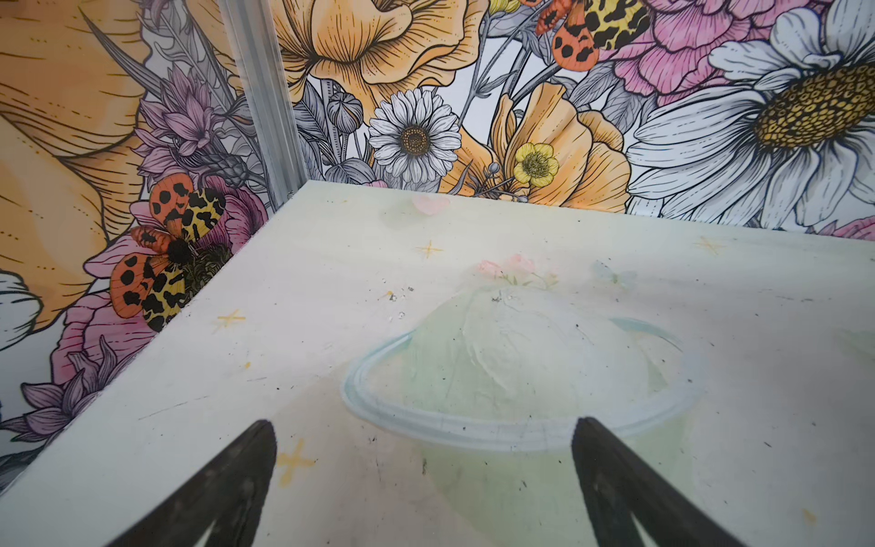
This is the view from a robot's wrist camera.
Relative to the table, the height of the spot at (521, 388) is 0.0 cm.
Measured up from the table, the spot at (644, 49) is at 16.8 cm.
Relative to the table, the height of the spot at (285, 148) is 4.1 cm.
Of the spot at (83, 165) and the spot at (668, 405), the spot at (83, 165) is higher.
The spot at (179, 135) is 9.8 cm above the table.
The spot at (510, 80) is 13.3 cm above the table.
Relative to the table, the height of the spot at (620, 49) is 16.7 cm.
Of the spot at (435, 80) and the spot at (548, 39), the spot at (435, 80) is lower.
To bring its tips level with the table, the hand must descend 10.7 cm.
